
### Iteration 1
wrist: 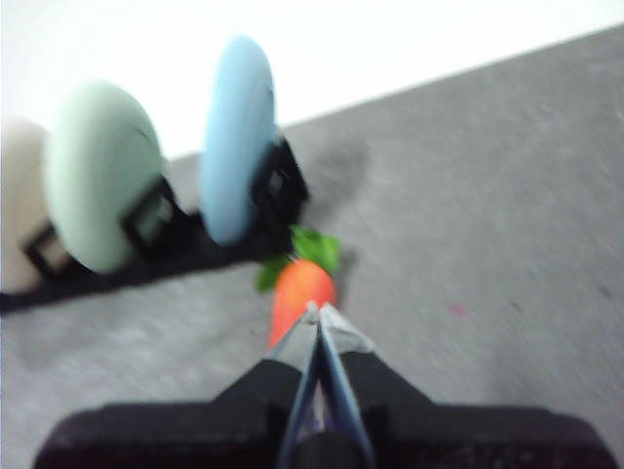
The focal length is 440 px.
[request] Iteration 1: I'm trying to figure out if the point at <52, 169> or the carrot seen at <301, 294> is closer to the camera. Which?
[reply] Comparing how far the point at <52, 169> and the carrot seen at <301, 294> are from the camera, the nearer is the carrot seen at <301, 294>.
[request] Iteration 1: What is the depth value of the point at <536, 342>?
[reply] The distance between the lens and the point at <536, 342> is 25.9 centimeters.

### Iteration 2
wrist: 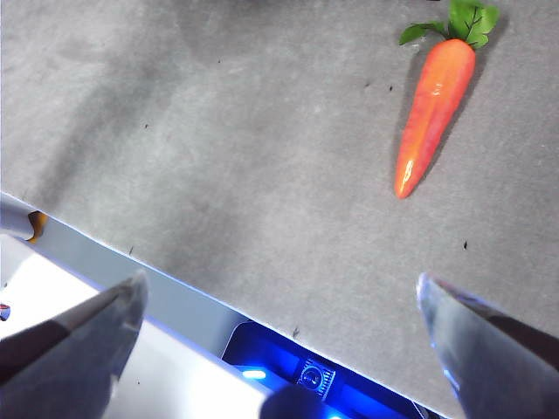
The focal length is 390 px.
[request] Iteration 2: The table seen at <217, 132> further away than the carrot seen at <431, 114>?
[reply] yes

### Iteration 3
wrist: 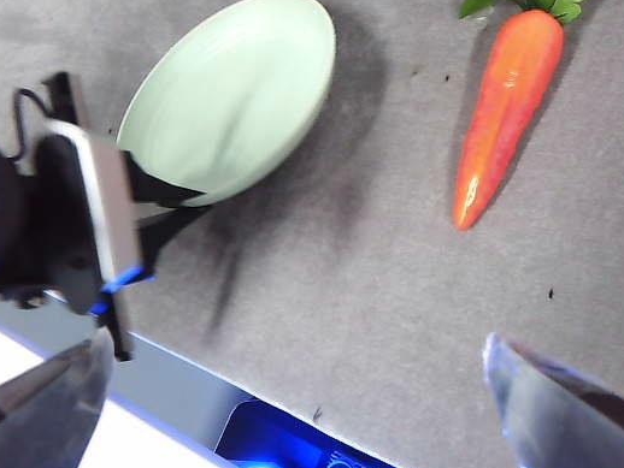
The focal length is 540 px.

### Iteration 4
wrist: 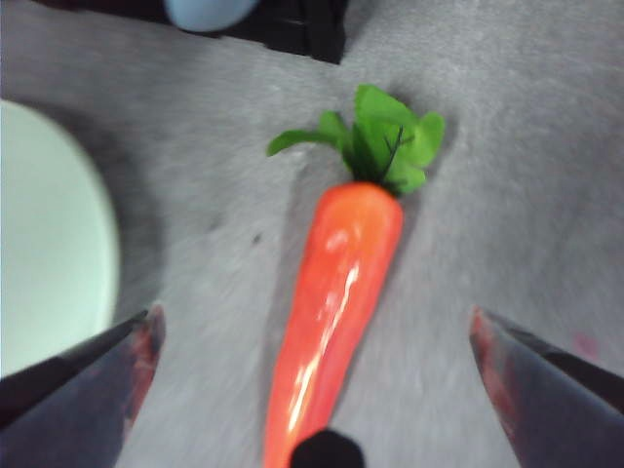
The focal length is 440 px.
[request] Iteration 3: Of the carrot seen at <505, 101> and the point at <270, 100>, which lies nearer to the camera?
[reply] Measured from the camera, the closer of the carrot seen at <505, 101> and the point at <270, 100> is the carrot seen at <505, 101>.
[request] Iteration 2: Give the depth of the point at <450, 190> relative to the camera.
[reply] Looking through the camera, the point at <450, 190> is about 33.5 centimeters away.
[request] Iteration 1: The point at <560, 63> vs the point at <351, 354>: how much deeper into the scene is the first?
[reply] Behind the point at <351, 354>, at a greater camera distance, sits the point at <560, 63>, by 49.4 centimeters.
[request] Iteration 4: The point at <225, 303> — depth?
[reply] The camera sees the point at <225, 303> at a depth of 22.3 centimeters.
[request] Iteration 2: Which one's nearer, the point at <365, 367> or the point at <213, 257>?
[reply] Depth-wise, of the point at <365, 367> and the point at <213, 257>, the nearer is the point at <365, 367>.
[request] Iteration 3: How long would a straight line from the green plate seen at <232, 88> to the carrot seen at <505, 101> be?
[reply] The vector from the green plate seen at <232, 88> to the carrot seen at <505, 101> has a length of 21.7 centimeters.
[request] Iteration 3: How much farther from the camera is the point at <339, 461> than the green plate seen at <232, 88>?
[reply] Depth-wise, the point at <339, 461> exceeds the green plate seen at <232, 88> by 45.0 centimeters.
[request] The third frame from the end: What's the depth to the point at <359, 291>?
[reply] The z-distance from the camera to the point at <359, 291> is 34.0 centimeters.
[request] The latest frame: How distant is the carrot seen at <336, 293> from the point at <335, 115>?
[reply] Taking depth into account, the point at <335, 115> and the carrot seen at <336, 293> are 9.8 centimeters apart.
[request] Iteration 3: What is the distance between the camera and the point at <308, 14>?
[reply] The distance between the camera and the point at <308, 14> comes out to 40.9 centimeters.
